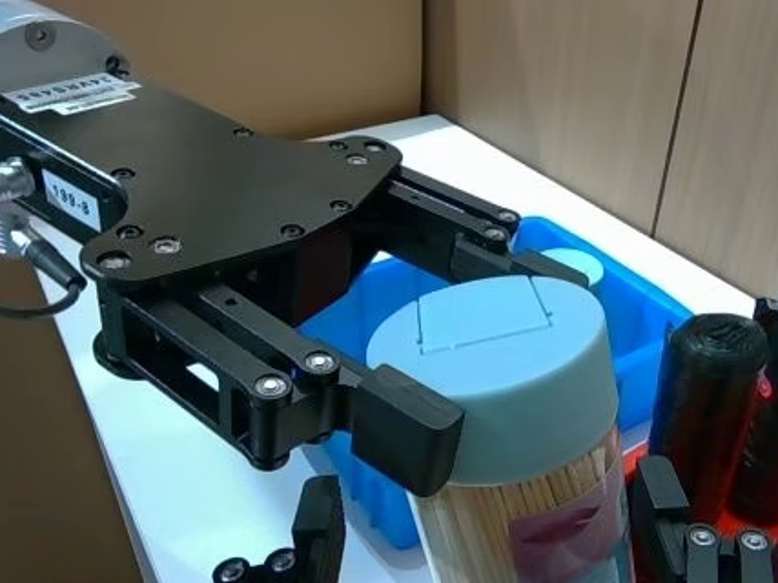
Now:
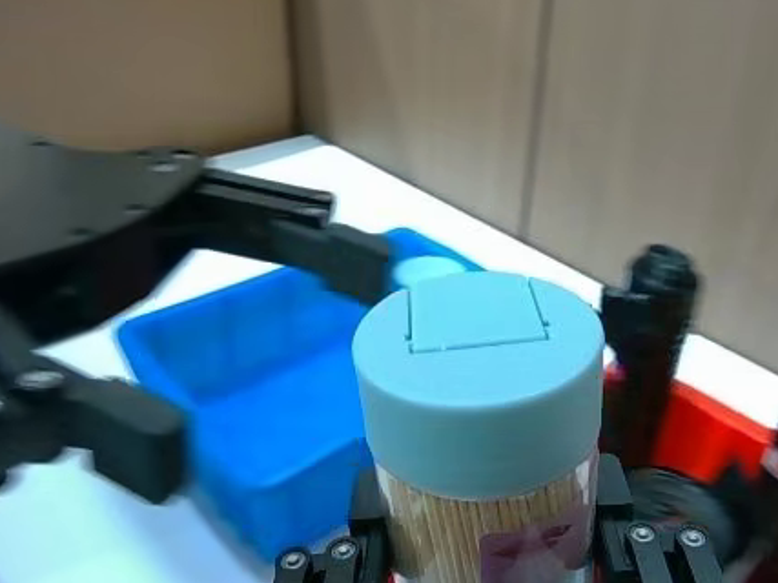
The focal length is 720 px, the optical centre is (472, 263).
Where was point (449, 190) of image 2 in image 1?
[578, 180]
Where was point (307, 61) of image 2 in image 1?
[440, 42]
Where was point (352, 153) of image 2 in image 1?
[478, 136]
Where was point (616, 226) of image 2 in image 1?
[760, 229]
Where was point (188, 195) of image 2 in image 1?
[377, 193]
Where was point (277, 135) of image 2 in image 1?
[406, 114]
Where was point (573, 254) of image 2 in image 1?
[708, 255]
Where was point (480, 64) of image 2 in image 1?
[623, 52]
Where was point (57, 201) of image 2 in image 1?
[259, 189]
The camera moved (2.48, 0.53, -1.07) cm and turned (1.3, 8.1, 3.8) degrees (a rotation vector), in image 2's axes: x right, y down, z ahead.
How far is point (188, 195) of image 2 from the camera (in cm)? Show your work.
Match in image 1: (377, 193)
Lens distortion: small
With the camera's turn undone = (377, 193) rotated by (-1.3, -8.1, -3.8) degrees = (267, 218)
Disparity in x = 267 - 188 = 79 px
Pixels from centre = 267 - 472 = -205 px
Depth = (focal length * move right - pixels from centre * move ahead) / disparity = (720 * 2.48 - (-205) * (-1.07)) / 79 = (1785.6 - 219.35) / 79 = 1566.25 / 79 = 19.8 cm
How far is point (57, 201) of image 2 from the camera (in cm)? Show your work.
Match in image 1: (259, 189)
Lens distortion: small
With the camera's turn undone = (259, 189) rotated by (-1.3, -8.1, -3.8) degrees = (139, 220)
Disparity in x = 139 - 57 = 82 px
Pixels from centre = 139 - 472 = -333 px
Depth = (focal length * move right - pixels from centre * move ahead) / disparity = (720 * 2.48 - (-333) * (-1.07)) / 82 = (1785.6 - 356.31) / 82 = 1429.29 / 82 = 17.4 cm
